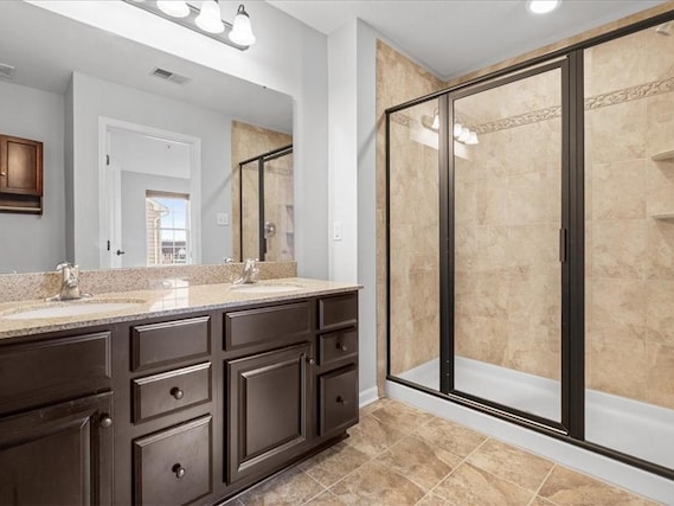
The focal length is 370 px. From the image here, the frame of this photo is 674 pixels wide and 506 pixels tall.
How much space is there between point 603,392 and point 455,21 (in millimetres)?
2537

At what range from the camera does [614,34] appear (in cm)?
168

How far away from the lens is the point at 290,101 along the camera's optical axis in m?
2.34

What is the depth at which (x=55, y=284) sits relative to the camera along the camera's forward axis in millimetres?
1492

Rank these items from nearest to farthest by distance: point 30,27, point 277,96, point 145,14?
point 30,27 → point 145,14 → point 277,96

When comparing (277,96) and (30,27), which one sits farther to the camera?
(277,96)

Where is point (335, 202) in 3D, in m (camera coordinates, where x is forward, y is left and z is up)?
(2.46, 0.01, 0.34)

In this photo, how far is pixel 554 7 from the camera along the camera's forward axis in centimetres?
225

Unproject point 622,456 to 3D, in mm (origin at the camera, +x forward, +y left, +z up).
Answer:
(1643, -1248, -893)

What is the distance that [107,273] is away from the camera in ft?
5.32

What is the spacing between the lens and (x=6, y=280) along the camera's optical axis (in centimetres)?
139

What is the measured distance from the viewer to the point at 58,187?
1.50 metres

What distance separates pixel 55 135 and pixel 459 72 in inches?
116

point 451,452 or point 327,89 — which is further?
point 327,89

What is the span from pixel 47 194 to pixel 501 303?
2.84m

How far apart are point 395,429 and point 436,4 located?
2.54 m

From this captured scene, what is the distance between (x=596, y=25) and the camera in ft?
8.04

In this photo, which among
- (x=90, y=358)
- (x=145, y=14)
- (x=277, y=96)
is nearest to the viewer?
(x=90, y=358)

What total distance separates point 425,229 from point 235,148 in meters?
1.41

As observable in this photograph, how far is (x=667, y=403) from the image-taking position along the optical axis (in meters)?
2.12

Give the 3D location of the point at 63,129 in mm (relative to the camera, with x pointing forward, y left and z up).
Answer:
(1515, 1161, 522)

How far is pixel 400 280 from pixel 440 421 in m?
0.95
